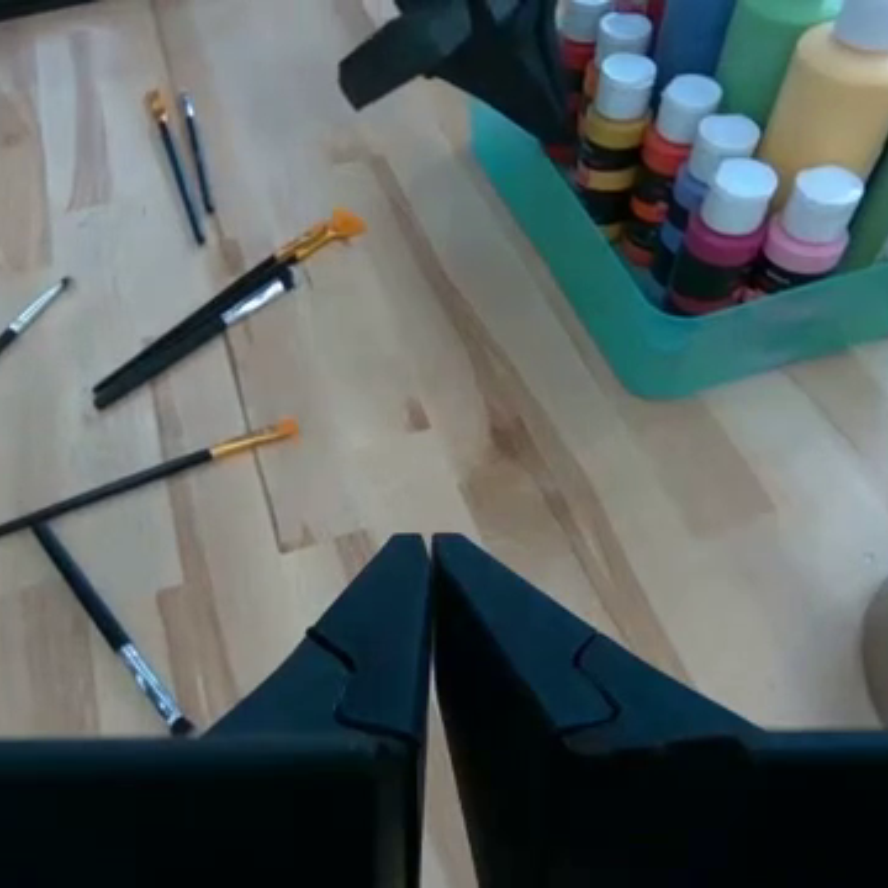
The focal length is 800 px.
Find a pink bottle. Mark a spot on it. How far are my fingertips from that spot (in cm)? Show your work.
Where the fingertips would meet: pixel (442, 577), depth ≈ 10.9 cm
Pink bottle: pixel (726, 233), depth ≈ 34.8 cm
Forward = object depth − fingertip depth = 34.8 − 10.9 = 23.9 cm
Right of the fingertips ≈ 14.8 cm
Down from the fingertips ≈ -11.0 cm
Distance = √(forward² + right² + down²) = √(23.9² + 14.8² + (-11.0)²) = 30.2 cm
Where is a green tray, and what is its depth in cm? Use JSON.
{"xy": [672, 353], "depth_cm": 35.9}
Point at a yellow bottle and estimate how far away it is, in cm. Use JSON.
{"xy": [857, 65], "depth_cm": 31.6}
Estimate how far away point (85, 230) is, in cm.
49.8
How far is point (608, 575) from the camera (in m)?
0.341
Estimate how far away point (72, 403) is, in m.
0.417
